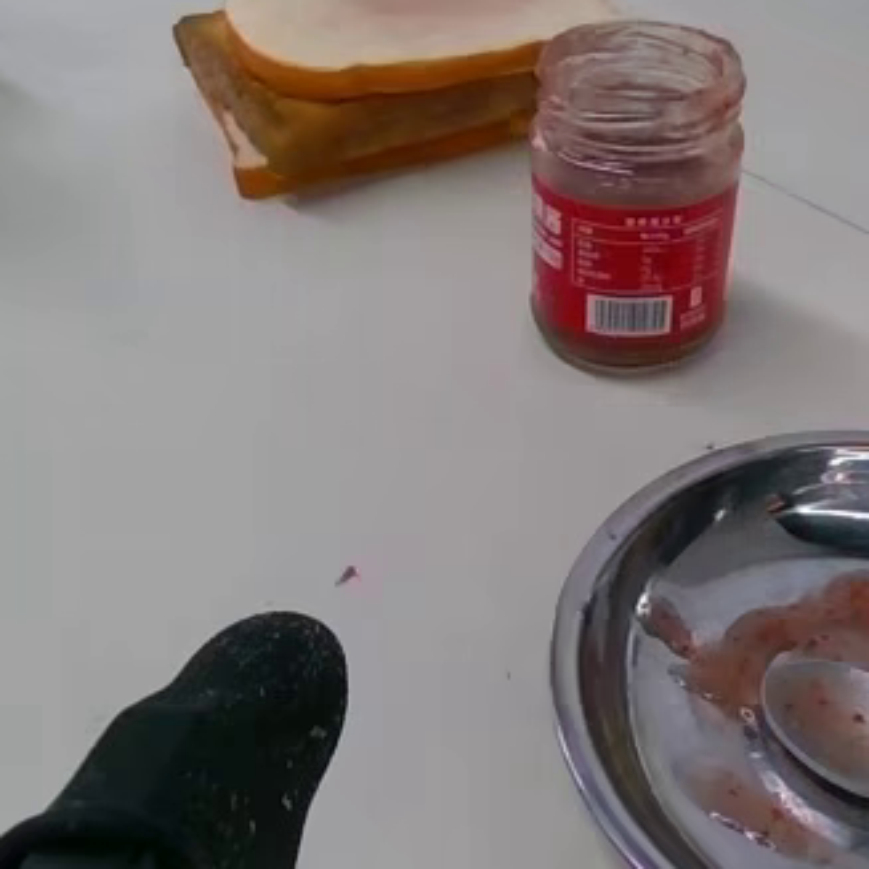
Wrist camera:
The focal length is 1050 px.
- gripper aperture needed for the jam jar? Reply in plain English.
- 2 inches, roughly.
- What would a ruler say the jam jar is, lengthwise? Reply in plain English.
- Maybe 4 inches.
